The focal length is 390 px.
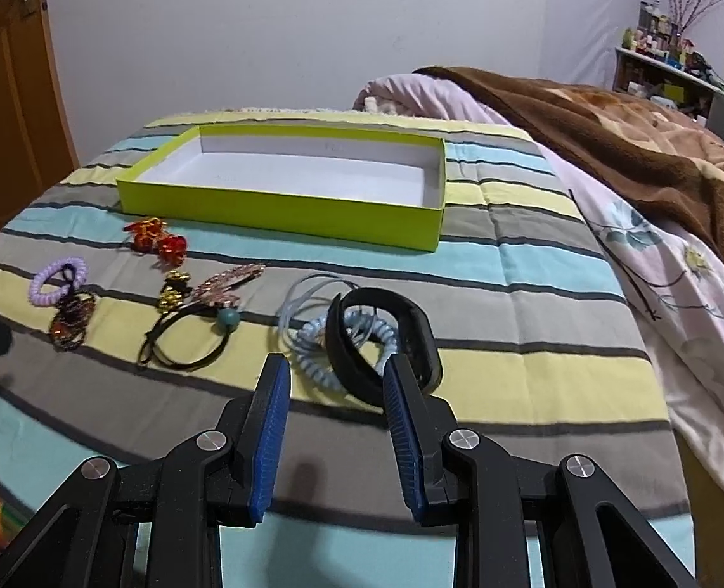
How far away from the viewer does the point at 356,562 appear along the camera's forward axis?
0.123m

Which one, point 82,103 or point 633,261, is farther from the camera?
point 82,103

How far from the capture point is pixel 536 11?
4.436ft

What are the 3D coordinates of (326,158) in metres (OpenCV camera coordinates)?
(-0.036, -0.141, 0.389)

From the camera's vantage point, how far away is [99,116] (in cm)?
109.3

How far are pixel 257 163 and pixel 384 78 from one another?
53.7 cm

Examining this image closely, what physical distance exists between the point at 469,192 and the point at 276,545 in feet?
1.033

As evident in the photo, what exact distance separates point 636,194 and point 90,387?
2.249 feet

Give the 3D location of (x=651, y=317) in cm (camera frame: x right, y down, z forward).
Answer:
(33.1, 3.2, 35.5)

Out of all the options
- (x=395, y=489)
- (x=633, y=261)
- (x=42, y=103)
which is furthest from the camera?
(x=42, y=103)

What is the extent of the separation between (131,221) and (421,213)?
0.809ft

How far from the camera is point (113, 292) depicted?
23.0cm

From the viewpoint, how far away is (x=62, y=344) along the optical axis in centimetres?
18.9

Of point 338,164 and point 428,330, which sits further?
point 338,164

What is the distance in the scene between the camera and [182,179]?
1.159 feet

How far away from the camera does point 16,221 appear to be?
0.299 metres

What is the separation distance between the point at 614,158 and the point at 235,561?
74.0cm

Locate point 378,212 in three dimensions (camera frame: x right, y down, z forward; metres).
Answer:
(0.012, -0.054, 0.258)

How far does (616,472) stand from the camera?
0.473ft

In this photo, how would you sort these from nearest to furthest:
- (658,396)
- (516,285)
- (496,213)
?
(658,396) < (516,285) < (496,213)

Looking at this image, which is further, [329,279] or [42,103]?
[42,103]

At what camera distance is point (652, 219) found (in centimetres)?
42.4

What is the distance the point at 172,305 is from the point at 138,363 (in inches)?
1.80
